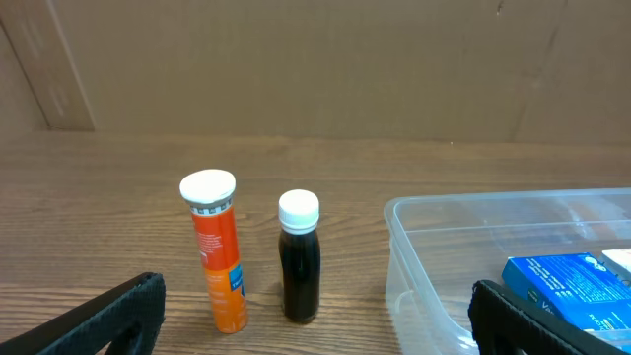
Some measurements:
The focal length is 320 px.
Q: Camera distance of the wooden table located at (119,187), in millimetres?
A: 451
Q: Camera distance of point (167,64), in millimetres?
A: 554
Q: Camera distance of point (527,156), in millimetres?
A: 566
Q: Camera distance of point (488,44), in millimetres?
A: 524
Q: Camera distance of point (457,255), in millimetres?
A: 302
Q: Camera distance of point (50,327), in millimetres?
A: 61
